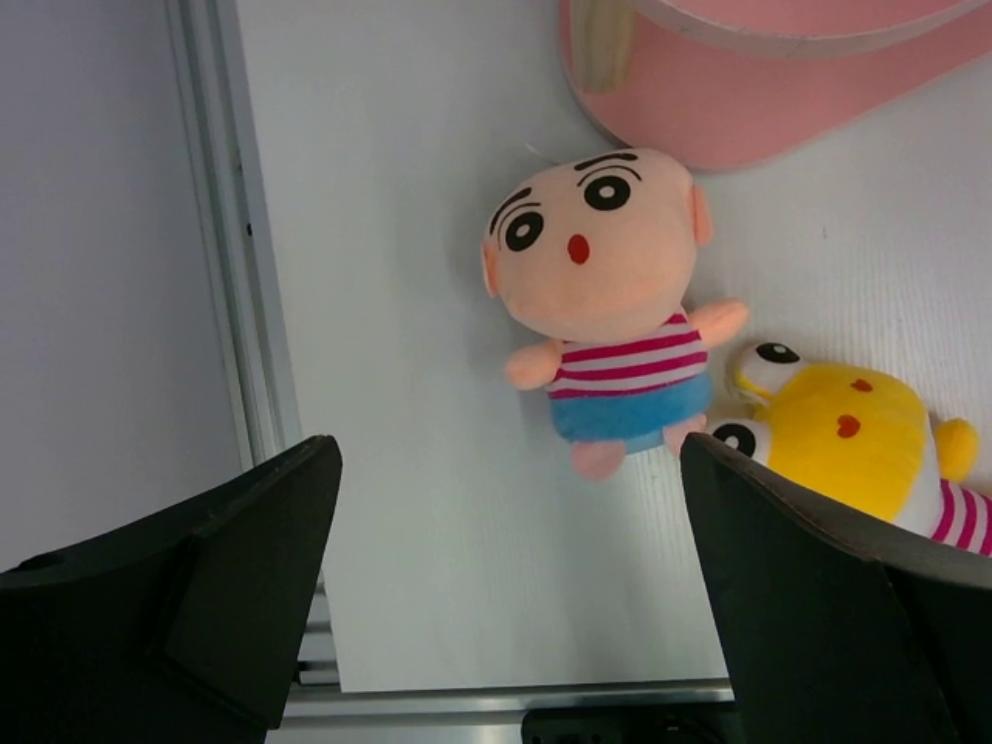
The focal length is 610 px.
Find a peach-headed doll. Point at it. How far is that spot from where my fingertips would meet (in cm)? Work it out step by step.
Where the fingertips would meet: at (507, 451), depth ~ 14.9 cm
Peach-headed doll: at (591, 244), depth ~ 29.1 cm
Ahead = object depth - fingertip depth = 29.1 - 14.9 = 14.2 cm
Right of the fingertips ~ 4.1 cm
Down from the fingertips ~ -8.1 cm
Total distance = sqrt(ahead**2 + right**2 + down**2) = sqrt(14.2**2 + 4.1**2 + (-8.1)**2) = 16.9 cm
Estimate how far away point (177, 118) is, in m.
0.438
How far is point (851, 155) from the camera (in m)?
0.352
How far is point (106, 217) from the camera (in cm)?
37.3
